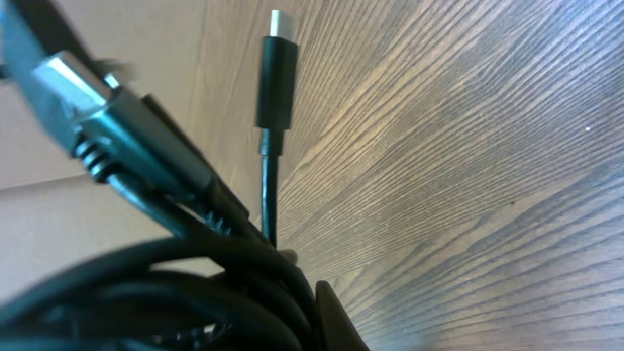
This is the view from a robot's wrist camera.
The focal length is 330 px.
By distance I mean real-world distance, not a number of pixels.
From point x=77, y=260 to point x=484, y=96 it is one hundred seven centimetres.
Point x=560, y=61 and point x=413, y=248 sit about twenty centimetres from each other.
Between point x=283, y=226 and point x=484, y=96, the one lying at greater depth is point x=283, y=226.
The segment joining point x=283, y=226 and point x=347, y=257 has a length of seventeen centimetres.
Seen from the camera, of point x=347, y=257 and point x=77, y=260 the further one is point x=77, y=260.
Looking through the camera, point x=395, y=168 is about thirty-two centimetres away.
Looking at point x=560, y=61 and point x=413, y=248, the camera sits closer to point x=560, y=61.
